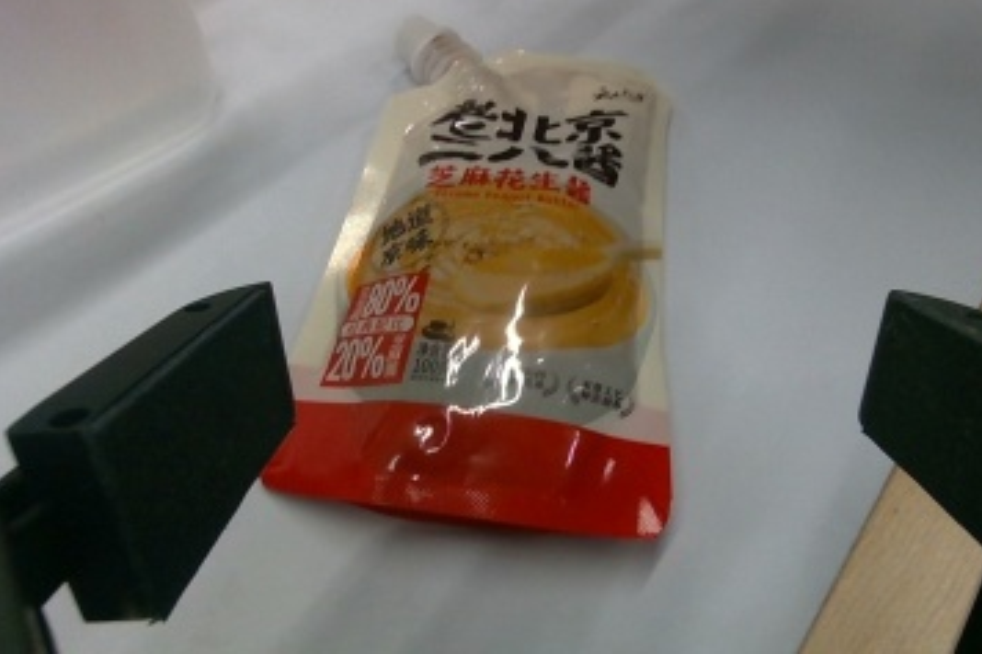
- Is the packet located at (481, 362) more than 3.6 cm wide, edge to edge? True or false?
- true
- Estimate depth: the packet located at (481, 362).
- 0.133 m
